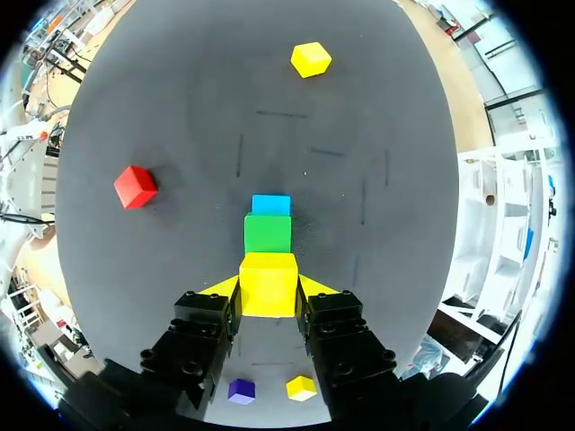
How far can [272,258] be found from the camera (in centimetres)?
10.9

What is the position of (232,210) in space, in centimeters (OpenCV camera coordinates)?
(-4.1, 0.1, 17.7)

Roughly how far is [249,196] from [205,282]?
0.10 m

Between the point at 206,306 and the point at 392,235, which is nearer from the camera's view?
the point at 206,306

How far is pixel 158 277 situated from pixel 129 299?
70 mm

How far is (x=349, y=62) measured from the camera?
0.582 ft

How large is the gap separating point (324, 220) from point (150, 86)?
10.30 inches

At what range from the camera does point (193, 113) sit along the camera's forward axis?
168 millimetres

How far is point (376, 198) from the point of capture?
189 mm

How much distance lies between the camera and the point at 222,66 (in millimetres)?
166

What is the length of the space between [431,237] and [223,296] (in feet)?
0.90

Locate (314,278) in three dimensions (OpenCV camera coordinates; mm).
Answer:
(40, 73, 188)

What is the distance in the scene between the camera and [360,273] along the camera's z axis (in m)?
0.19

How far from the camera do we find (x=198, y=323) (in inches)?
2.50

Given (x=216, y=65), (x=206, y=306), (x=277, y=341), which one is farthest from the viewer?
(x=277, y=341)

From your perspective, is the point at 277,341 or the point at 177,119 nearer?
the point at 177,119

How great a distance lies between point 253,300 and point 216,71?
225 millimetres

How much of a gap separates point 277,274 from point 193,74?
22.4 centimetres

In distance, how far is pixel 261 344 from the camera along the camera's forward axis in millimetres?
187

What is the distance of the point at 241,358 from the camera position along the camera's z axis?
18.7 centimetres

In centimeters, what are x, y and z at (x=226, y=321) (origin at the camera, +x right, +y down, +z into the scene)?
(-2.1, 4.9, 7.0)

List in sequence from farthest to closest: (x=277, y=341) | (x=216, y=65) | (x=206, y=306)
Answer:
(x=277, y=341), (x=216, y=65), (x=206, y=306)

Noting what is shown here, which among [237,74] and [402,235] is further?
[402,235]
